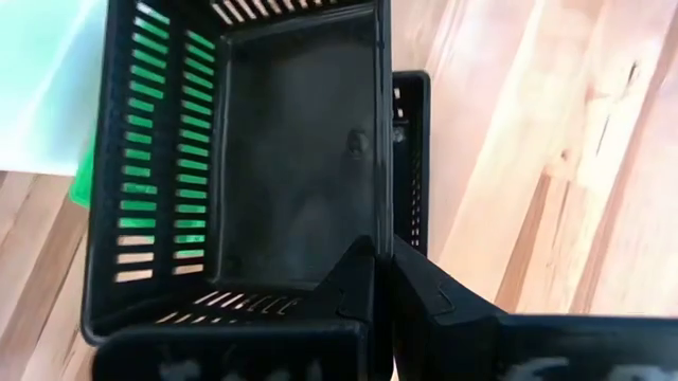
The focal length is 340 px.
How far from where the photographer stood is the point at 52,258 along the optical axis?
0.334 metres

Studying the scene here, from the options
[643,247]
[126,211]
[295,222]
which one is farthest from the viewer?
[643,247]

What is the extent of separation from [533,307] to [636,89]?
169 millimetres

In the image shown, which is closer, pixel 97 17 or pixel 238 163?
pixel 238 163

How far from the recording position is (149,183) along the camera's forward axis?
0.150 m

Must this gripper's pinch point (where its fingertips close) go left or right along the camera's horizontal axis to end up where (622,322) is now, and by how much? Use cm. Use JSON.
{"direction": "right", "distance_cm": 1.9}

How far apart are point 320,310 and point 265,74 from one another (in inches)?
5.89

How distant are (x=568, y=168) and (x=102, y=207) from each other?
0.275 m

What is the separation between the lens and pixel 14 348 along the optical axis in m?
0.328

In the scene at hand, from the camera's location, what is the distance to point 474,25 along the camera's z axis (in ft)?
0.896

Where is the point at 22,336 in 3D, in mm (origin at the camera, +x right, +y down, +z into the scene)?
(-309, 139, 328)

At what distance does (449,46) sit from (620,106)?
0.422 feet

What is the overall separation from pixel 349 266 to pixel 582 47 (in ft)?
0.898

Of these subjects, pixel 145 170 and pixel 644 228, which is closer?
pixel 145 170

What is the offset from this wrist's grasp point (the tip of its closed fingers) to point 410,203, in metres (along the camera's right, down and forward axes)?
(0.037, -0.010, 0.140)

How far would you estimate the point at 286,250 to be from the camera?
167 mm

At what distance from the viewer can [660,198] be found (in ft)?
0.739

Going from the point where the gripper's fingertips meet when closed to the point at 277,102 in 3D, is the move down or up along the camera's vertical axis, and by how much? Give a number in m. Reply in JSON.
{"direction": "up", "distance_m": 0.065}

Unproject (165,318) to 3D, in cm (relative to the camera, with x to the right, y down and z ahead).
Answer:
(-7.4, 5.3, 14.2)

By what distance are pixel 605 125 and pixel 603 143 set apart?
13mm

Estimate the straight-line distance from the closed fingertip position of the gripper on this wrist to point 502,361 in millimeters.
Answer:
71

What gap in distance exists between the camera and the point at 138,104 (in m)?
0.147

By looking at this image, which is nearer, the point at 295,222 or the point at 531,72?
the point at 295,222

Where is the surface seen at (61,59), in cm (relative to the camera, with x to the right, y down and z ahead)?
(-21.4, -10.0, 25.8)

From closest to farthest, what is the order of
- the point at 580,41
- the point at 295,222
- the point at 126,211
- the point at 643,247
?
the point at 126,211, the point at 295,222, the point at 643,247, the point at 580,41

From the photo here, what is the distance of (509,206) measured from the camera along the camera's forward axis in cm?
24.7

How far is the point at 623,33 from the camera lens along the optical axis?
0.808ft
